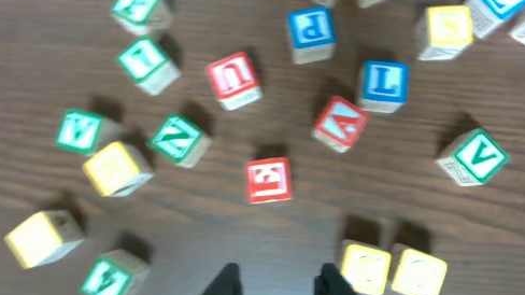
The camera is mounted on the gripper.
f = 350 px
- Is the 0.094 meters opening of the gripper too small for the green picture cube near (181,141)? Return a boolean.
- false
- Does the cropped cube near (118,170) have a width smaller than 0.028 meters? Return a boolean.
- false
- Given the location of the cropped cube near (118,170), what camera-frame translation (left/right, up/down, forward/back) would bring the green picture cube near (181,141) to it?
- 0.046 meters left, 0.021 meters down, 0.000 meters back
